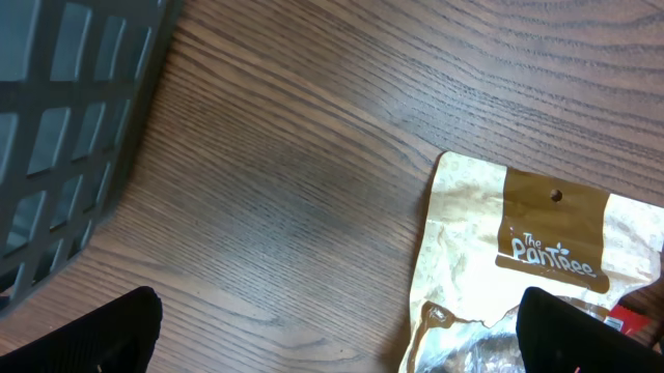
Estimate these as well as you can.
Input: depth check: the surface at column 346, row 30 vs the surface at column 340, row 357, which is farther
Format: JSON
Output: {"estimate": "surface at column 340, row 357"}
Input: how far away is the surface at column 588, row 93 from the camera in this shot
(Unit: inches) Format: JSON
Output: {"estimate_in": 8}
Input: Say the depth of the surface at column 224, row 41. (Unit: inches) Format: JSON
Output: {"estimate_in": 8}
